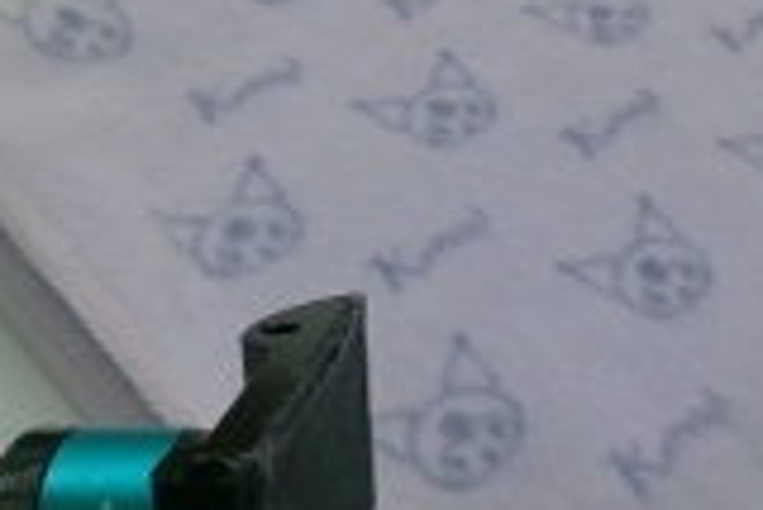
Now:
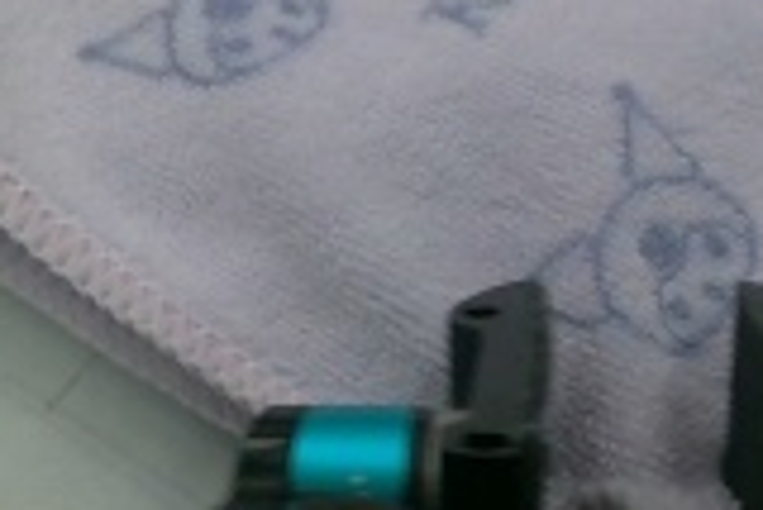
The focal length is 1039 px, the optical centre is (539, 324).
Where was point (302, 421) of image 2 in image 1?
on the gripper
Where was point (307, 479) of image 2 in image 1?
on the gripper
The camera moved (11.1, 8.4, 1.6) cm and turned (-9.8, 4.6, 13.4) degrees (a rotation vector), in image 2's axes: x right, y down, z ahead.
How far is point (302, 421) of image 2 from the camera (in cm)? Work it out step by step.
In image 1: it moves with the camera, so can't triangulate
Estimated depth: about 8.2 cm
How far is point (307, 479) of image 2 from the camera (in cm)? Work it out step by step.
In image 1: it moves with the camera, so can't triangulate
Estimated depth: about 7.8 cm
